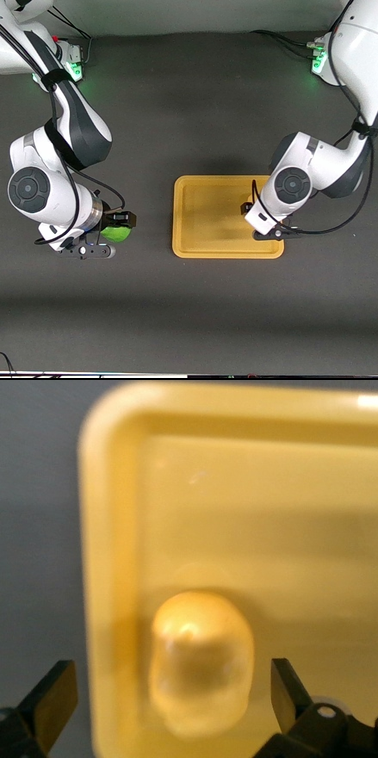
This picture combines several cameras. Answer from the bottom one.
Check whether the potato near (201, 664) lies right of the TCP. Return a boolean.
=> true
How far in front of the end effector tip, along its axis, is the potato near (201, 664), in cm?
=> around 2.1 cm
